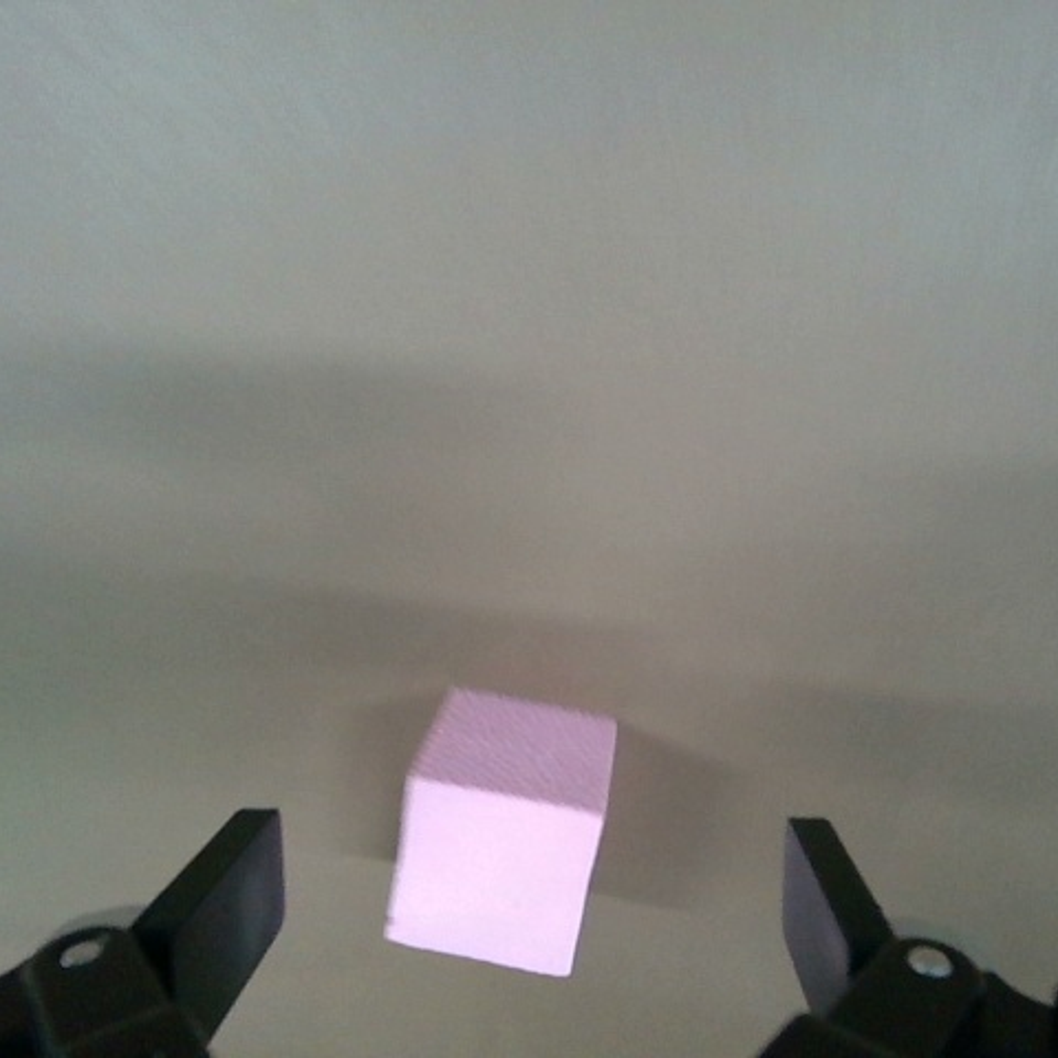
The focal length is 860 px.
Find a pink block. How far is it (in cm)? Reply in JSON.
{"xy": [510, 772], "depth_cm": 25.6}
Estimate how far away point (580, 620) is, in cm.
29.0
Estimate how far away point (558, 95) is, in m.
0.240
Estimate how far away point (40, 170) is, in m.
0.260
